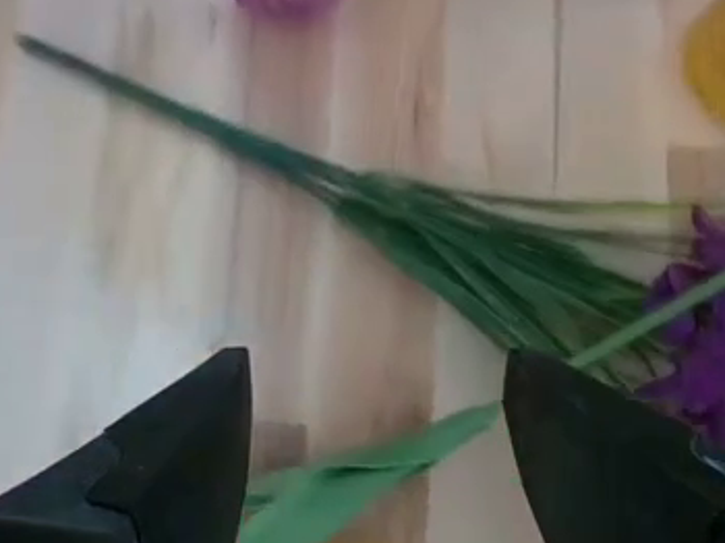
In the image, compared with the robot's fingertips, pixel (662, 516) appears lower.
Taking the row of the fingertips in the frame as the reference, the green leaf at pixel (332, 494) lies below it.
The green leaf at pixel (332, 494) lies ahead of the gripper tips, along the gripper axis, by 9 cm.
